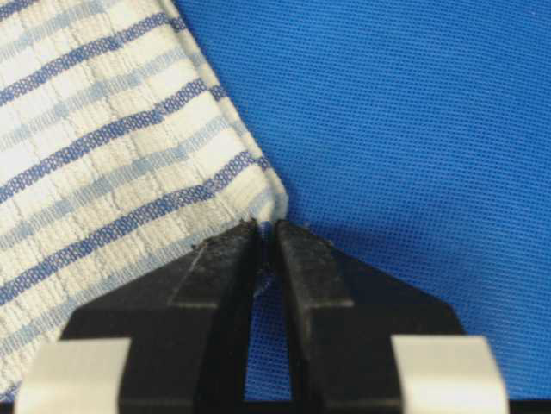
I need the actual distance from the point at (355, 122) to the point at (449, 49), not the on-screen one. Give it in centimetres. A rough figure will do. 4cm
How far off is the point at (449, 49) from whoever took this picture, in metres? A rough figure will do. 0.18m
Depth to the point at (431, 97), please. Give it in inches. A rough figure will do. 7in
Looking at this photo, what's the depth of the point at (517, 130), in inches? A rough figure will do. 7in
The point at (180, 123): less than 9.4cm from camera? no
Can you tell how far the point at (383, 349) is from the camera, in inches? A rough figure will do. 3in
